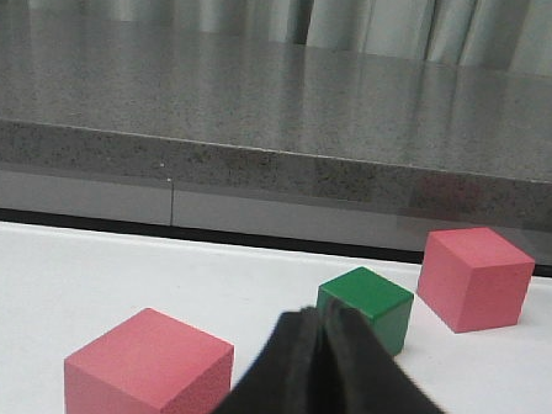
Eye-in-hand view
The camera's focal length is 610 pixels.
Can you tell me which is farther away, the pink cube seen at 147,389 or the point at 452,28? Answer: the point at 452,28
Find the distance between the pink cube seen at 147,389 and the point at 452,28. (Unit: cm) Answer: 96.7 centimeters
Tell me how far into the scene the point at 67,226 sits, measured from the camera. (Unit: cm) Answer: 57.1 centimeters
